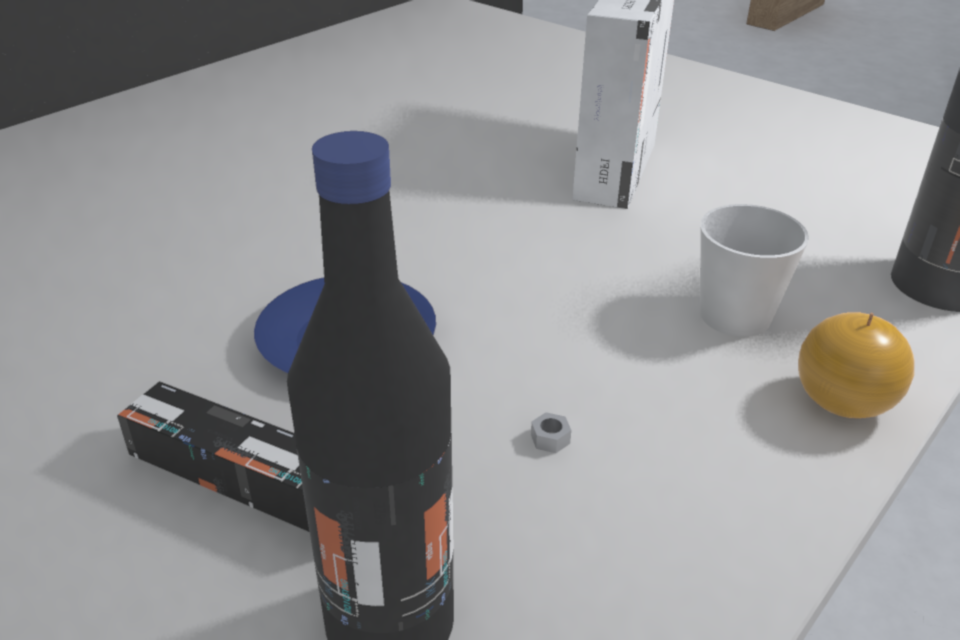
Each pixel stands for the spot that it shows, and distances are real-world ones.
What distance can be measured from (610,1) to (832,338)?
40.9cm

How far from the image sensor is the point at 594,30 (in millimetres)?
832

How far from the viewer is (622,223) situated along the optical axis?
902 millimetres

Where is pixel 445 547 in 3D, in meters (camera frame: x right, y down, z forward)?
(-0.018, 0.119, 0.463)

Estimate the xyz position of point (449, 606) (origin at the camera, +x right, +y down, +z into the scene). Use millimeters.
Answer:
(-17, 161, 499)

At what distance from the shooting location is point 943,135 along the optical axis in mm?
732

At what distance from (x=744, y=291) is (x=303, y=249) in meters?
0.411

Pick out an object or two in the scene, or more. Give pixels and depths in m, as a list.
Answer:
- cup [744, 278]: 0.707 m

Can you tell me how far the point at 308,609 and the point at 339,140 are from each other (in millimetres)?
304

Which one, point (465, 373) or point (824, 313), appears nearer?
point (465, 373)

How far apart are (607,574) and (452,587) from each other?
0.108 metres

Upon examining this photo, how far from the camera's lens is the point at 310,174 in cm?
98.4

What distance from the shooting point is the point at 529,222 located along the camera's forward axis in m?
0.902

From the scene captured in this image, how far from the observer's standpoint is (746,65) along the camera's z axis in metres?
3.172

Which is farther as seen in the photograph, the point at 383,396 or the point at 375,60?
the point at 375,60

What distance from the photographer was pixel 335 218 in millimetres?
351

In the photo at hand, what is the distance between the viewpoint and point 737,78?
1229mm

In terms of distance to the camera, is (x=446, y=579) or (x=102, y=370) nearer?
(x=446, y=579)
